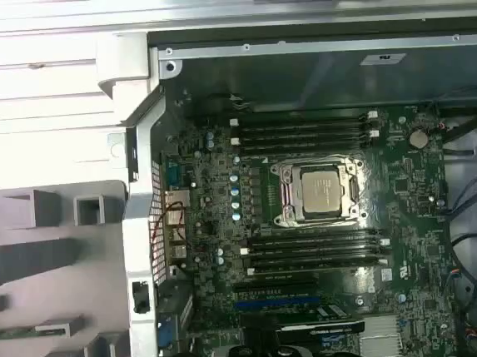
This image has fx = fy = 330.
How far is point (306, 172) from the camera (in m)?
0.357
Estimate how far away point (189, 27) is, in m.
0.381
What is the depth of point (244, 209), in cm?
35.7
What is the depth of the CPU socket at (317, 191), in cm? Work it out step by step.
True size ~ 9.0 cm
Opposite edges: (281, 193), (362, 189)
Apparent size = sqrt((362 - 281)**2 + (193 - 189)**2) = 81 px
Distance from the camera = focal length * true size / apparent size = 330 * 9.0 / 81 = 36.7 cm
